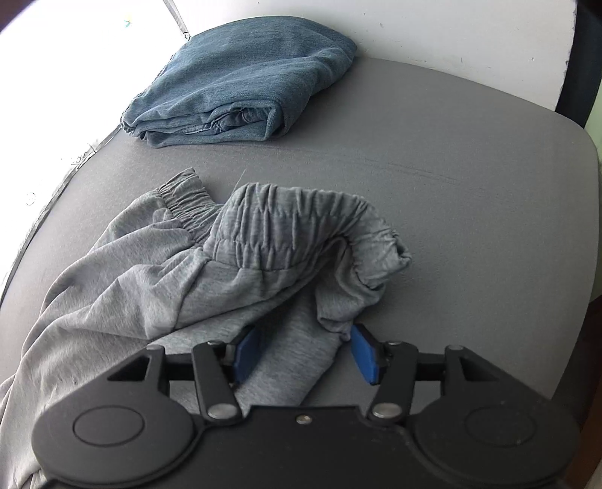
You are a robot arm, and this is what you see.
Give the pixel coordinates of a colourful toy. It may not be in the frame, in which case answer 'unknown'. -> unknown
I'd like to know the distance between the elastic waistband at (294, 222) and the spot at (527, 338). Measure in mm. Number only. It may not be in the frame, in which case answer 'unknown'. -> 164
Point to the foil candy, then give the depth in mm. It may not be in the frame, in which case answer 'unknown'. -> unknown
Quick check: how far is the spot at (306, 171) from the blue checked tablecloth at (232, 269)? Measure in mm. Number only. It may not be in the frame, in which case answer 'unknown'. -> unknown
